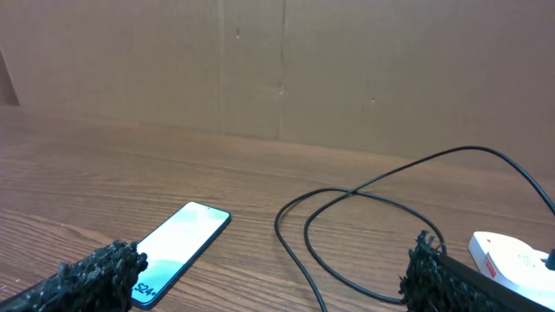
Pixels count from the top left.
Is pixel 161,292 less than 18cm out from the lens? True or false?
False

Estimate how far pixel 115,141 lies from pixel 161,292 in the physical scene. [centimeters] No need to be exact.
46cm

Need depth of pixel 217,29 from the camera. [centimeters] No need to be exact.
60cm

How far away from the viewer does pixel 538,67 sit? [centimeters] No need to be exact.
47cm

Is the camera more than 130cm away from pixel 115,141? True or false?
False

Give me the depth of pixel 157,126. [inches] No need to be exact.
28in

